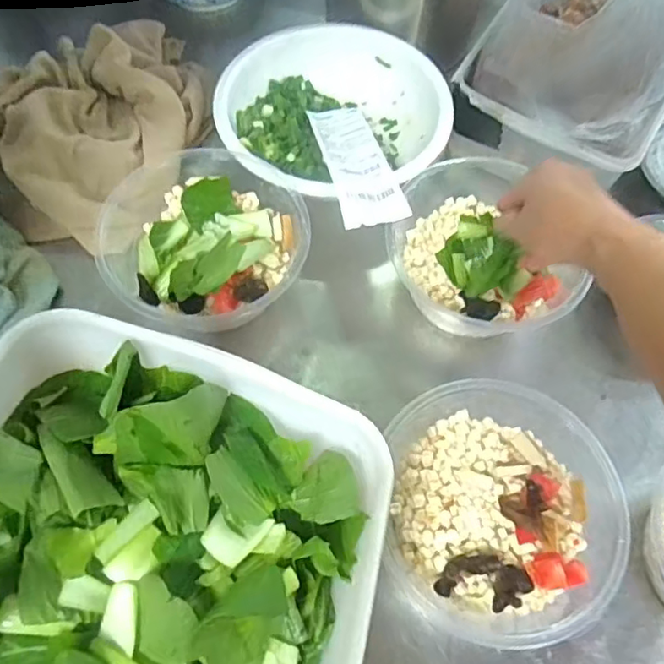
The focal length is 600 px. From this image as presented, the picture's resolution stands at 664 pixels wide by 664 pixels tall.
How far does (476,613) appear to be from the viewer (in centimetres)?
38.8

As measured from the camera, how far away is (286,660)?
0.308m

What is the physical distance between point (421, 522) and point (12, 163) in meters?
0.462

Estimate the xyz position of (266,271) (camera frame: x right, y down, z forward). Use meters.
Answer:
(-0.054, -0.050, 0.495)

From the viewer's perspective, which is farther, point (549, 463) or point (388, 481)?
point (549, 463)

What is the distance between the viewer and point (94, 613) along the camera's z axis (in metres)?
0.309

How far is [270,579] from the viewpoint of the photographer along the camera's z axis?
1.027 feet

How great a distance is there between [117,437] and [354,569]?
0.473ft

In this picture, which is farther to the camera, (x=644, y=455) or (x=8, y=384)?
(x=644, y=455)

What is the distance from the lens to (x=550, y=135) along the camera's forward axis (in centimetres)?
53.2

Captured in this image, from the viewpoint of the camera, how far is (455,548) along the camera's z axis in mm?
407

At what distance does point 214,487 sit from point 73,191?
34.0 cm

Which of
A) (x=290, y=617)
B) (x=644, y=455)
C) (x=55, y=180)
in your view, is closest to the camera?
(x=290, y=617)

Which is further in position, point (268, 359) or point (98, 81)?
point (98, 81)

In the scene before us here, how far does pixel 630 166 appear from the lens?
1.751 ft

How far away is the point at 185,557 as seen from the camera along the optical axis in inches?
12.49

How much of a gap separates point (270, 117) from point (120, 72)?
0.143m

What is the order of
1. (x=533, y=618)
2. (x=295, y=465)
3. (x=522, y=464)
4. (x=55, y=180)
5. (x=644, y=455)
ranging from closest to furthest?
(x=295, y=465) → (x=533, y=618) → (x=522, y=464) → (x=644, y=455) → (x=55, y=180)

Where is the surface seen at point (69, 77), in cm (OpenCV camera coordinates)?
(-25.3, -24.5, 57.4)

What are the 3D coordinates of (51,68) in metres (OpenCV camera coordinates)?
(-0.274, -0.257, 0.582)

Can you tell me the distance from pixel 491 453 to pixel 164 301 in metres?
0.283

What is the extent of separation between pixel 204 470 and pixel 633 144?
0.477 metres

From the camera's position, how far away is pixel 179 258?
48.8cm
